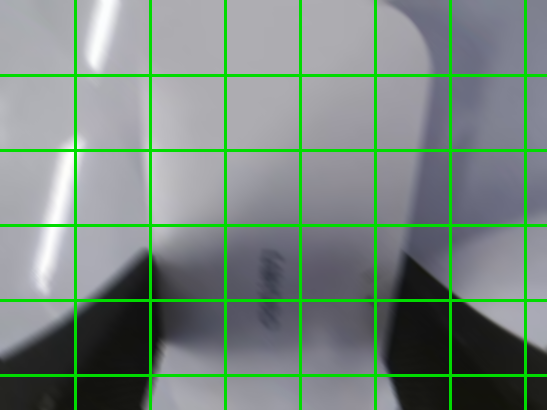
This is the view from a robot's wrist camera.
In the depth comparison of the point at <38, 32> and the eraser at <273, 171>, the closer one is the eraser at <273, 171>.
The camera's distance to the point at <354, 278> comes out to 9.5 centimeters.
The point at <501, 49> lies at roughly 9.5 centimeters from the camera.
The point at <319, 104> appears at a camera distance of 8.2 centimeters.
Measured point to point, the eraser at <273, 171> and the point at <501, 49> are 5.9 centimeters apart.
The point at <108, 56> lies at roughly 12.1 centimeters from the camera.
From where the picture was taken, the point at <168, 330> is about 11.1 centimeters away.
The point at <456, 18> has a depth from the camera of 9.5 centimeters.
